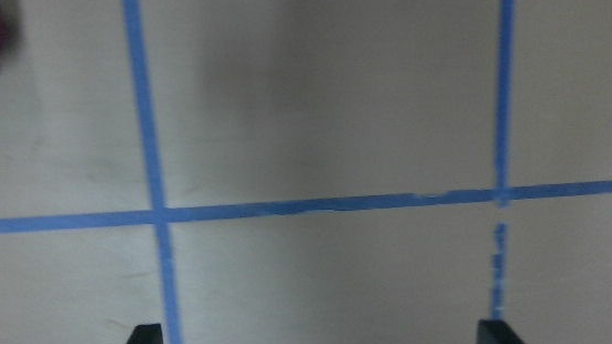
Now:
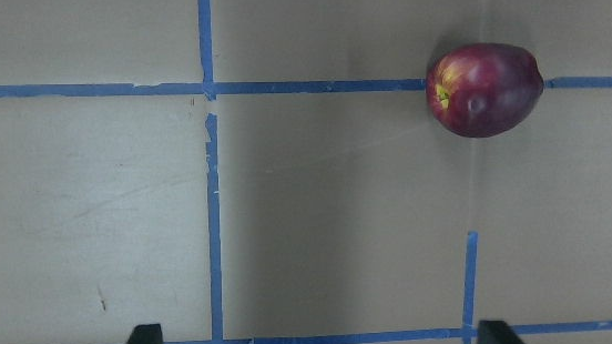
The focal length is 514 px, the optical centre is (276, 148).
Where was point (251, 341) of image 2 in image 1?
out of view
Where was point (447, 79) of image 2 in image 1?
out of view
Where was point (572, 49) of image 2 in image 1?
out of view
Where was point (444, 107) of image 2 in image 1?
out of view
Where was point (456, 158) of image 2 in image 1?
out of view
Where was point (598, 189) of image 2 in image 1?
out of view
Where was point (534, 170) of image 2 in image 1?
out of view
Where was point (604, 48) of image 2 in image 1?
out of view
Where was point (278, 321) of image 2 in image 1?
out of view
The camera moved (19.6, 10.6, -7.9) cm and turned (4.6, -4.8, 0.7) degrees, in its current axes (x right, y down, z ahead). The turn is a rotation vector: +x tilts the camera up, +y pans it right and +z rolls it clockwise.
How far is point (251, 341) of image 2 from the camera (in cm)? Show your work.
Same point in image 1: out of view, so can't triangulate
Estimated depth ≈ 48.5 cm
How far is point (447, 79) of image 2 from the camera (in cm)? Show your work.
Same point in image 1: out of view, so can't triangulate
Estimated depth ≈ 40.0 cm
